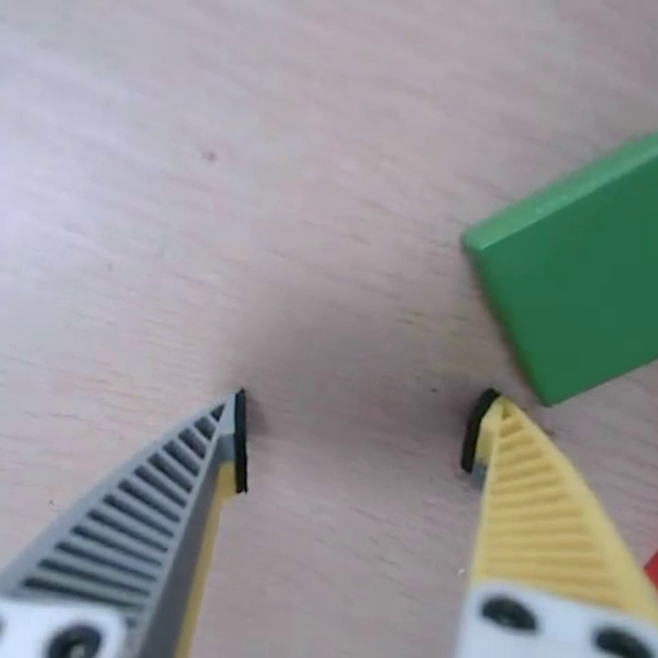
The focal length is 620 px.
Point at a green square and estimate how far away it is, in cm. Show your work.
Position in the image: (602, 270)
Endpoints: (568, 177), (653, 359)
Size in pixels = √((653 - 568)² + (359 - 177)²) = 201 px
Real size ≈ 3.5 cm
Distance = focal length × real size / size in pixels = 620 × 3.5 / 201 = 10.8 cm
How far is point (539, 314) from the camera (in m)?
0.106
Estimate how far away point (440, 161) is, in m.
0.102
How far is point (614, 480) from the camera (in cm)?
12.8
